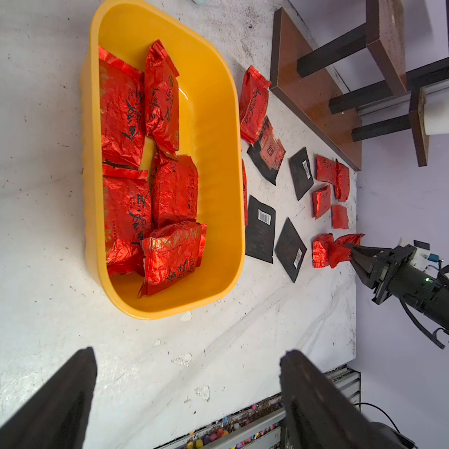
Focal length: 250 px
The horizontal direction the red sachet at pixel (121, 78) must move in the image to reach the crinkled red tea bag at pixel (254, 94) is right.
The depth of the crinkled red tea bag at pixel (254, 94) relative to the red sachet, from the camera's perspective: farther.
